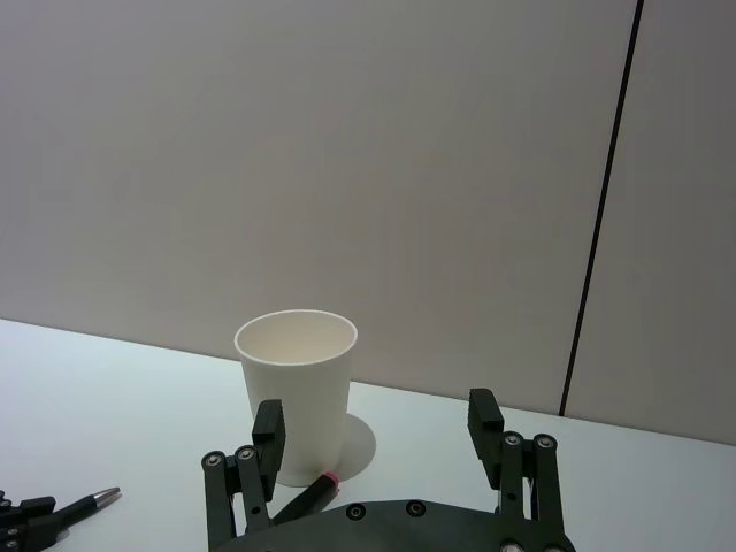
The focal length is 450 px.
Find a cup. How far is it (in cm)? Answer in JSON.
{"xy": [297, 380], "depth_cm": 30.1}
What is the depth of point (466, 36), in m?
0.338
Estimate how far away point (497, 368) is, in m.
0.435
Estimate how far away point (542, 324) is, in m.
0.406
